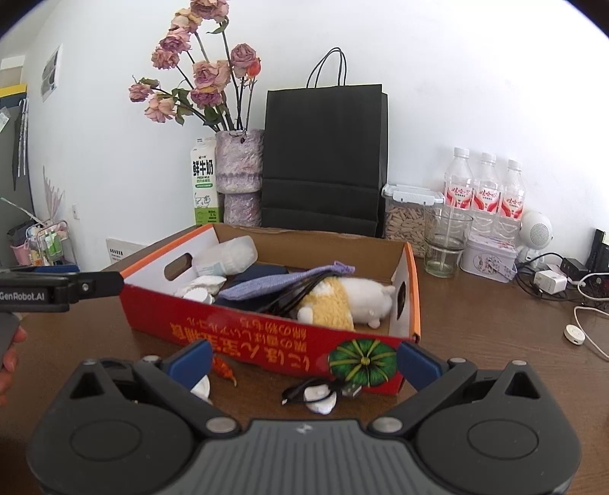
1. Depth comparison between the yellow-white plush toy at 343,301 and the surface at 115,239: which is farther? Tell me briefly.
The surface at 115,239.
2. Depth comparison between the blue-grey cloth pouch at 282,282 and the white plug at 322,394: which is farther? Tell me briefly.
The blue-grey cloth pouch.
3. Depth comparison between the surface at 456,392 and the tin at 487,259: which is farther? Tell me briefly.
The tin at 487,259.
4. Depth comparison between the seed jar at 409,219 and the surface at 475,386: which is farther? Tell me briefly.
The seed jar at 409,219.
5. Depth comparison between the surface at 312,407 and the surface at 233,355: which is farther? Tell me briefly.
The surface at 233,355.
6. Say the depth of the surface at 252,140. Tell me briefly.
Roughly 57.1 centimeters.
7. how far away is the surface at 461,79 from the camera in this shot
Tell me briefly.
43.1 centimeters from the camera.
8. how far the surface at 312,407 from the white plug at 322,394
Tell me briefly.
That's roughly 1.4 centimeters.
